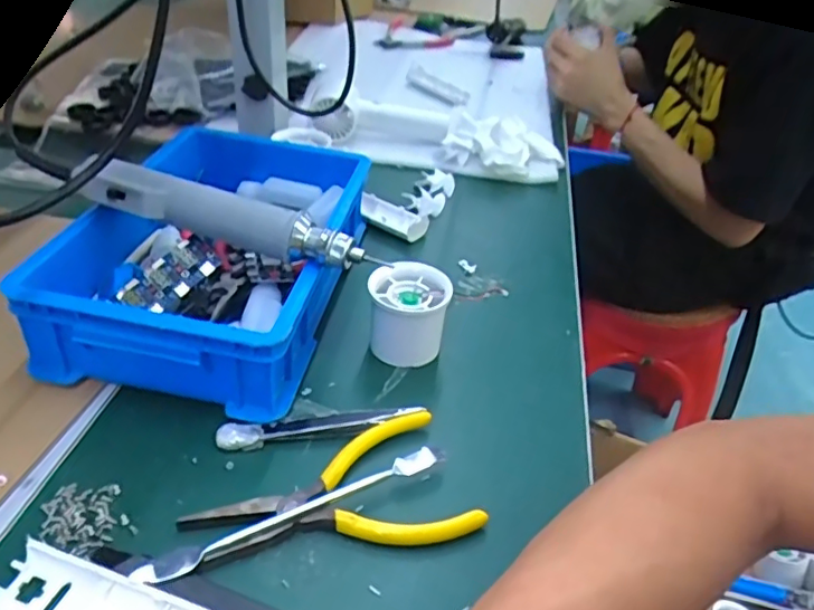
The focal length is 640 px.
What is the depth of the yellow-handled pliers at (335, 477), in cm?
34.0
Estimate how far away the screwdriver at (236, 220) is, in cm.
40.6
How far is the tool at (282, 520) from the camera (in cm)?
33.6
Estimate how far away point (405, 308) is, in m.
0.42
